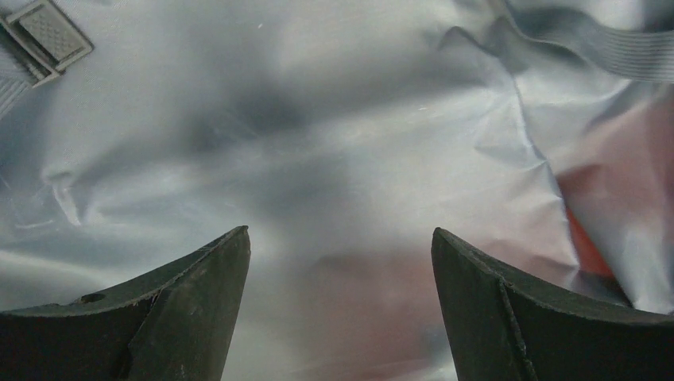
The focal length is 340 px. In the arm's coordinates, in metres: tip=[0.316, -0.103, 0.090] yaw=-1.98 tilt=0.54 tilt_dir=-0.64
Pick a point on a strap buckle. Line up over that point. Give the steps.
Strap buckle: pixel (48, 32)
Where the gripper would land: (326, 187)
Offset right in the image: about -0.129 m
Offset up in the image: about 0.081 m
Image right, in the arm's axes = (cos(yaw), sin(yaw)) = (cos(-1.98), sin(-1.98)) = (-0.398, -0.917)
Image up, in the arm's axes = (-sin(yaw), cos(yaw)) = (0.917, -0.398)
Move = offset right * image right + offset up * image up = -0.129 * (-0.398, -0.917) + 0.081 * (0.917, -0.398) = (0.126, 0.086) m
Target = tip + move = (0.316, -0.103) + (0.126, 0.086) = (0.442, -0.017) m
Distance to move = sqrt(0.126^2 + 0.086^2) = 0.153 m
Lined up before the move (within 0.02 m)? 0.153 >= 0.02, so no
